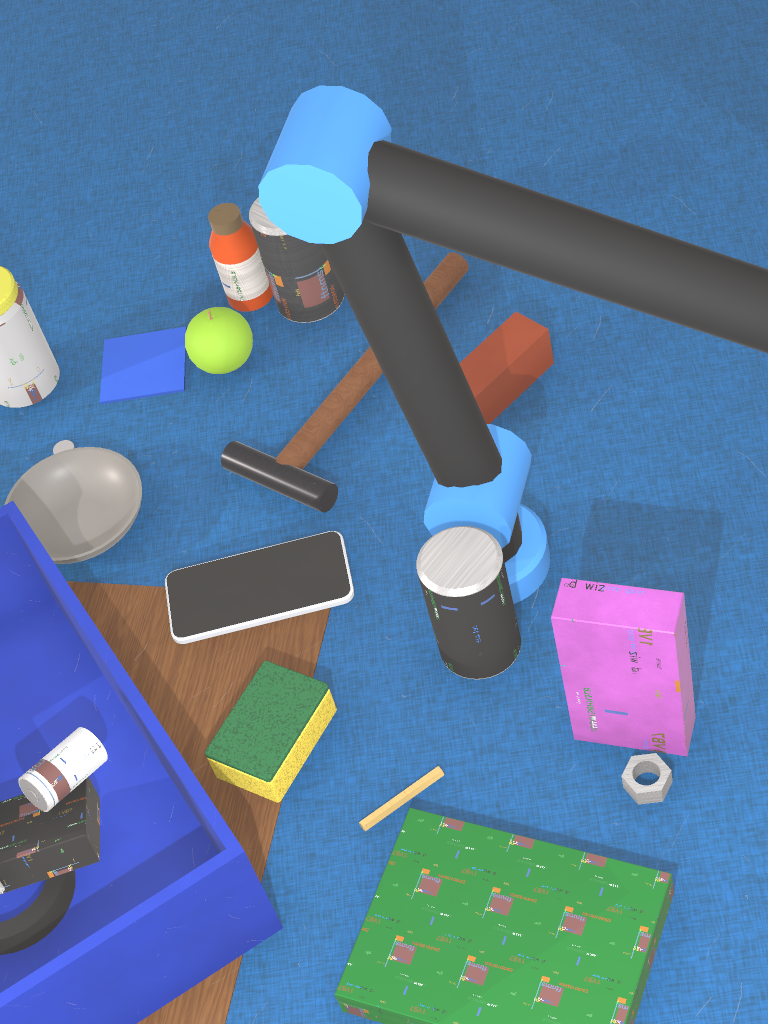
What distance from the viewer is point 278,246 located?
1678mm

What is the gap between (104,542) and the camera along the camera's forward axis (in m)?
1.629

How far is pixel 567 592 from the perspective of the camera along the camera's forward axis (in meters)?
1.311

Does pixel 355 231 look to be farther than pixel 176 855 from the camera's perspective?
No

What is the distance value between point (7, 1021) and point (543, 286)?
835mm

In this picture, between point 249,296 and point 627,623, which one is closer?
point 627,623

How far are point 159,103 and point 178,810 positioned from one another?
879mm

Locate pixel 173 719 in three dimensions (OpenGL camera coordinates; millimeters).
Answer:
(-170, -168, -1504)

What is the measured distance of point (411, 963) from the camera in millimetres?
1304

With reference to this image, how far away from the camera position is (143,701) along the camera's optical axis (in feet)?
4.503

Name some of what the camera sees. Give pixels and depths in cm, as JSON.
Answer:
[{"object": "box", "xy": [625, 665], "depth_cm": 132.3}, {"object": "sponge", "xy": [271, 731], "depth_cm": 143.4}]

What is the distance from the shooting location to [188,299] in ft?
5.934

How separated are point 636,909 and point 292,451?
1.747 ft

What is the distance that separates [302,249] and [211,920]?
0.645 meters

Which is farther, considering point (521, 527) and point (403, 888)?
point (521, 527)

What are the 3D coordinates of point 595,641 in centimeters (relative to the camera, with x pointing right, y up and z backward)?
(14.9, -9.1, -130.9)

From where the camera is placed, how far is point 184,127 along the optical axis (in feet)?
6.475

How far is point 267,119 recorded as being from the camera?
1957mm
